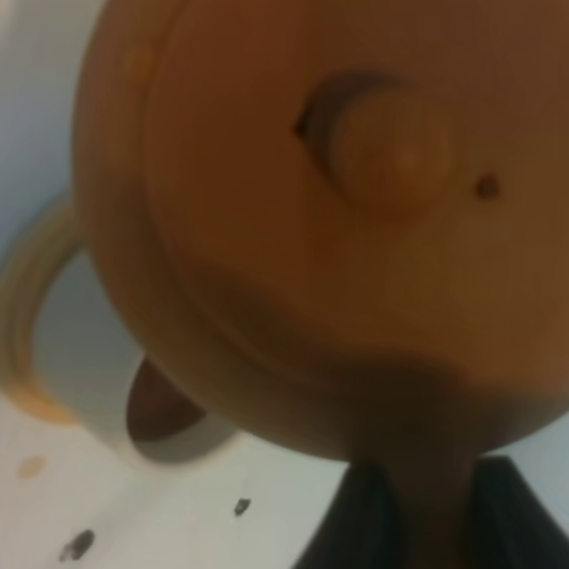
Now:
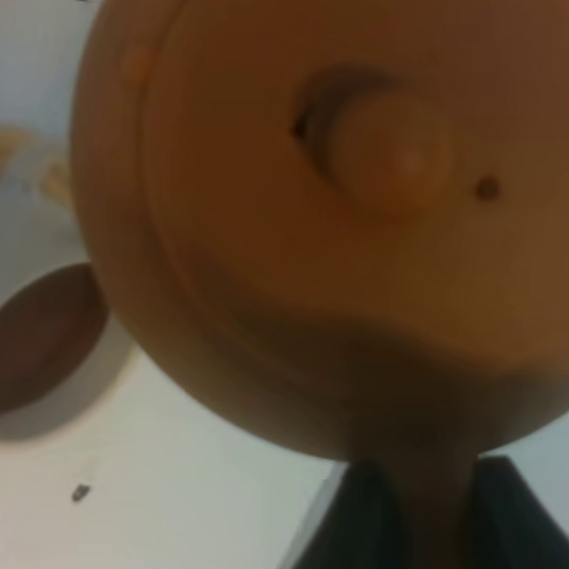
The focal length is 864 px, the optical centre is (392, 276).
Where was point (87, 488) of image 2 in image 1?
[248, 502]
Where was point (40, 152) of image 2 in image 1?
hidden
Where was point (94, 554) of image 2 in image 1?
[259, 565]
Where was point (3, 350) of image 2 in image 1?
[161, 378]
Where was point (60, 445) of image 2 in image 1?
[219, 464]
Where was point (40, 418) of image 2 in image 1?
[199, 439]
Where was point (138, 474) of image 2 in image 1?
[292, 486]
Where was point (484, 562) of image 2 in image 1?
on the gripper
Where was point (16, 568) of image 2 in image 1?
out of view
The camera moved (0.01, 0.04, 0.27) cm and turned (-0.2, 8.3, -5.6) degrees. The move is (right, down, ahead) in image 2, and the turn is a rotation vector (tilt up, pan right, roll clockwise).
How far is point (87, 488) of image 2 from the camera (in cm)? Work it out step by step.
Same point in image 1: (248, 502)
Lens distortion: small
Without the rotation = (248, 502) rotated by (0.2, -8.3, 5.6) degrees = (93, 485)
Shift in x = 93 - 87 = 6 px, too small to triangulate
Depth ~ 30.6 cm
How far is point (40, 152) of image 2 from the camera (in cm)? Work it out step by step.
Same point in image 1: hidden, so can't triangulate
Depth ~ 19.4 cm
